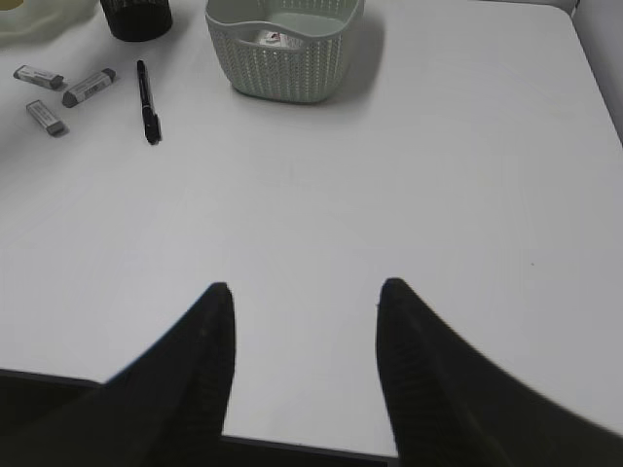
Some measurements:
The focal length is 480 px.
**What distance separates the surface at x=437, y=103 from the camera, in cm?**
51.4

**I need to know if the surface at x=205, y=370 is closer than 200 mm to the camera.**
yes

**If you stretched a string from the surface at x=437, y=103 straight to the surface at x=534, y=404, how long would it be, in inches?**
18.9

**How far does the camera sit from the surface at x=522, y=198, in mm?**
434

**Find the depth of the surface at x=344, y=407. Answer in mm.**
323

